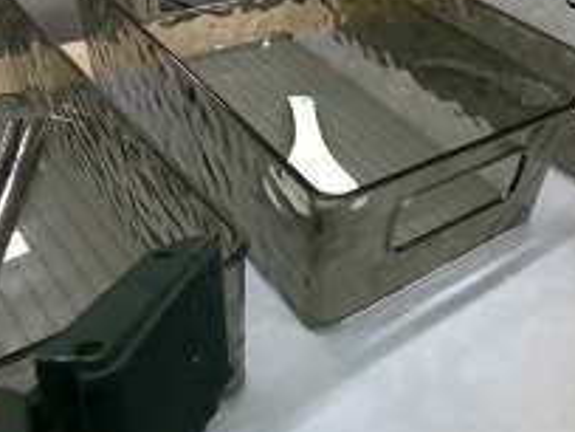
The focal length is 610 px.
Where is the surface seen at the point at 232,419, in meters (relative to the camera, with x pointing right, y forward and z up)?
(-0.020, 0.239, -0.077)

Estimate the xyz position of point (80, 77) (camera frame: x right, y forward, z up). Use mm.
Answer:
(-86, 280, 59)

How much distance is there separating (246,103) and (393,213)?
19.3cm

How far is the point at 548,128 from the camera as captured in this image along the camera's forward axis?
27.3 centimetres

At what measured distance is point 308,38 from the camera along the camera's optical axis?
46.5 centimetres

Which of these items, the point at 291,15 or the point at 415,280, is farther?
the point at 291,15

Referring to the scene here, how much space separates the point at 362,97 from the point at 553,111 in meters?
0.17

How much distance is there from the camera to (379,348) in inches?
10.33

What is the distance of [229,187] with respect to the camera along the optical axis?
0.29m

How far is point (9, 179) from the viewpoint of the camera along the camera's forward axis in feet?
1.09

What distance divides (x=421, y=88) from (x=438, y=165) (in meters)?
0.15

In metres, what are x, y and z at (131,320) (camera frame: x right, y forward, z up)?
(-0.018, 0.078, -0.013)

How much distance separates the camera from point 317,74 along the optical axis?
0.44 metres

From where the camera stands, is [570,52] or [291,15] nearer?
[570,52]

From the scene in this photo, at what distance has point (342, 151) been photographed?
37.1 centimetres

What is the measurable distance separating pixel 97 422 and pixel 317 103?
0.36 meters

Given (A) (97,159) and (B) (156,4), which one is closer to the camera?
(A) (97,159)

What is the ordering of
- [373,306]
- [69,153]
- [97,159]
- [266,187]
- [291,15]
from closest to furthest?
[266,187]
[373,306]
[97,159]
[69,153]
[291,15]

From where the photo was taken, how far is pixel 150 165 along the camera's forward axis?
24.8 cm

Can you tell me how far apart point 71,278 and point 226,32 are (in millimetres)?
241

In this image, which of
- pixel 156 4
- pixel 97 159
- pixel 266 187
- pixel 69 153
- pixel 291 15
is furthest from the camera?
pixel 291 15

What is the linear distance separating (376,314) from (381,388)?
3.9 cm

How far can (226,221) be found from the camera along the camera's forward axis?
0.685 ft
